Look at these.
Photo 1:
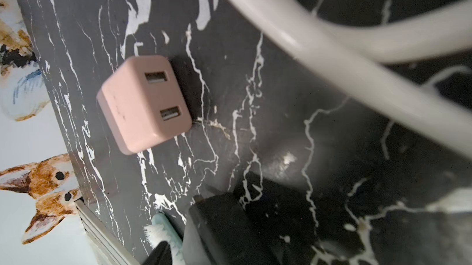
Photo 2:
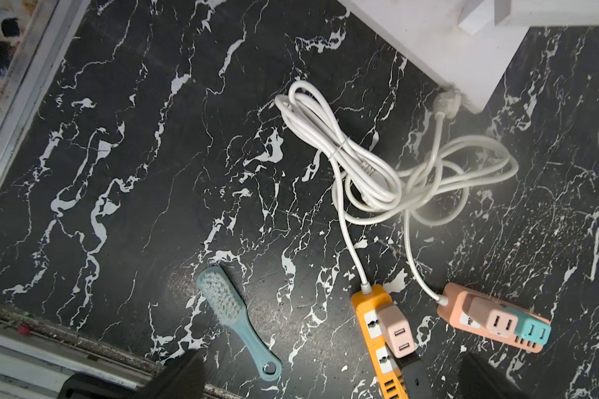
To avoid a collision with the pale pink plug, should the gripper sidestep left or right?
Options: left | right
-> left
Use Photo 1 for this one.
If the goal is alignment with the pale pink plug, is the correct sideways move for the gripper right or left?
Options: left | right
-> left
